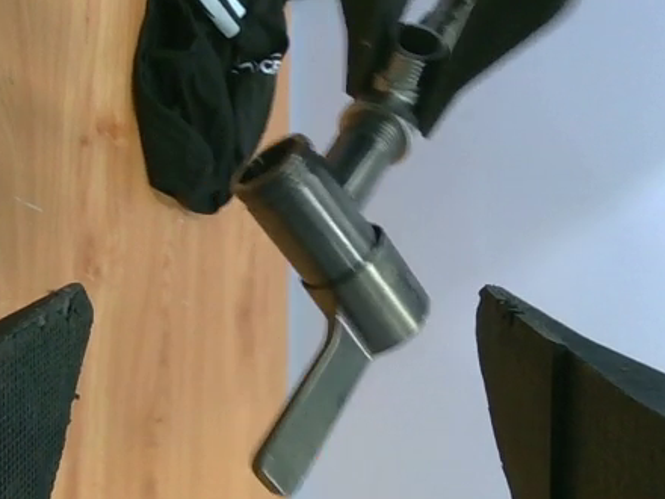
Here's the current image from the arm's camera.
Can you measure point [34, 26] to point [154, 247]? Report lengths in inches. 7.0 in
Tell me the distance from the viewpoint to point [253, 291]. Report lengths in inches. 26.3 in
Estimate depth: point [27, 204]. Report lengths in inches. 13.0 in
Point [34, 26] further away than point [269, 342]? No
